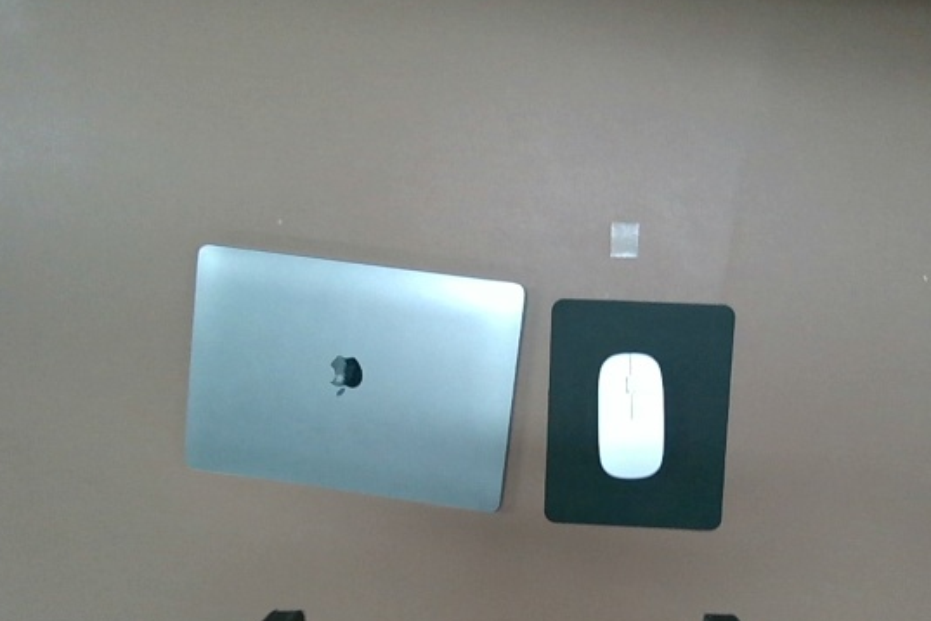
Measured in real life, the longer item of the white mouse seen at 630,384 and the laptop seen at 356,377 is the laptop.
The position of the white mouse seen at 630,384, relative to the laptop seen at 356,377 in the camera's left/right, up/down and forward/back directions, is 25.0 cm right, 0.6 cm down and 0.8 cm back.
